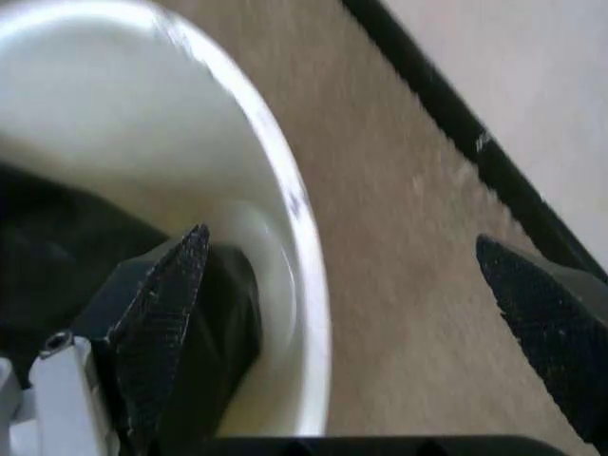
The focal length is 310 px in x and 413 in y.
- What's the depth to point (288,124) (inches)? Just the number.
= 16.7
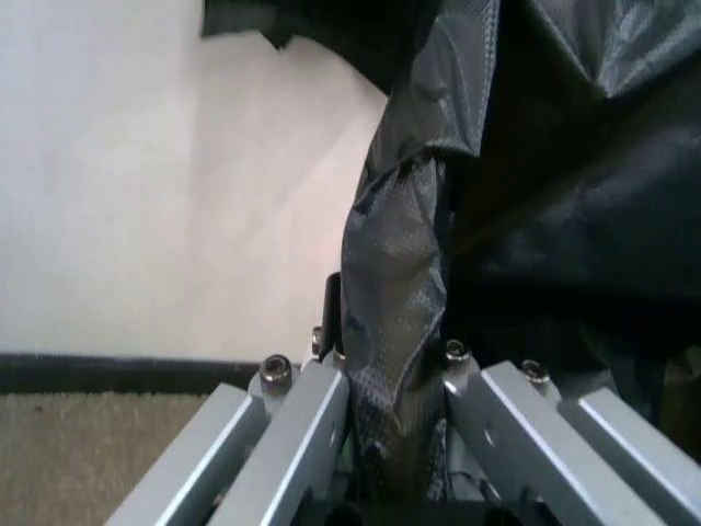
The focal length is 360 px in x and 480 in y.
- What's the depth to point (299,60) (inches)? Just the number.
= 12.2
